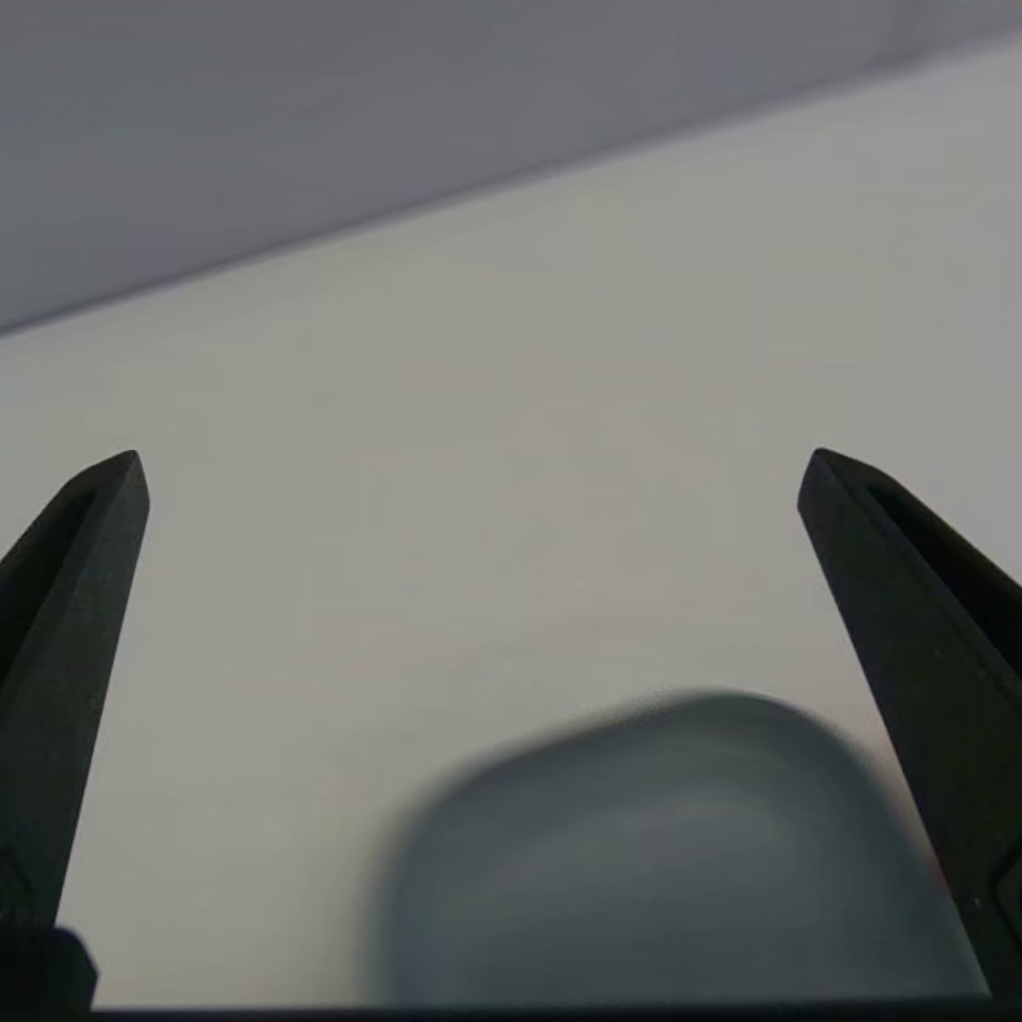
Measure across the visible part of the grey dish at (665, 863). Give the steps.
True span: about 13.6 cm
Opposite edges: (398, 854), (913, 847)
Apparent span = sqrt((913 - 398)^2 + (854 - 847)^2) = 515 px
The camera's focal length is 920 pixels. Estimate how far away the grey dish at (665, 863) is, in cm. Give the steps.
Distance from the camera = focal length * true span / apparent span = 920 * 13.6 / 515 = 24.3 cm
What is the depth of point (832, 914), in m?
0.234
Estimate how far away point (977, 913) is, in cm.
8.5
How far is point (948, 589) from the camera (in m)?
0.093
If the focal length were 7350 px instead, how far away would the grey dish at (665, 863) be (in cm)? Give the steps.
Distance from the camera = focal length * true span / apparent span = 7350 * 13.6 / 515 = 194.1 cm
